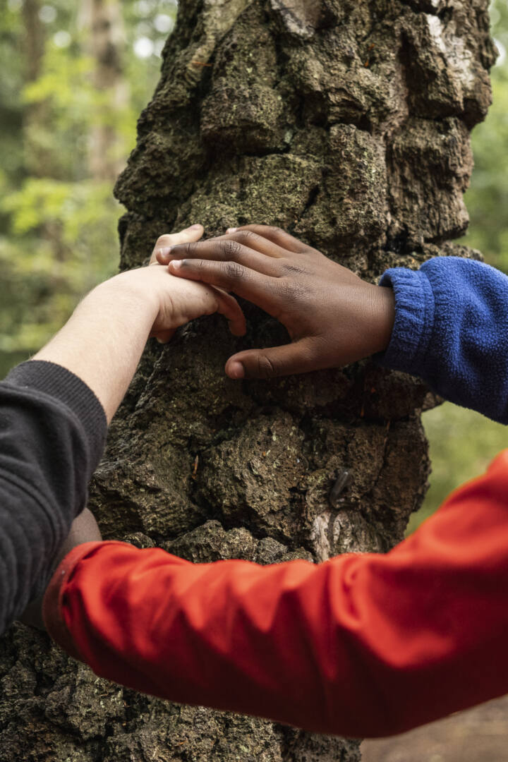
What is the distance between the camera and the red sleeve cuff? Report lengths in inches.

27.4

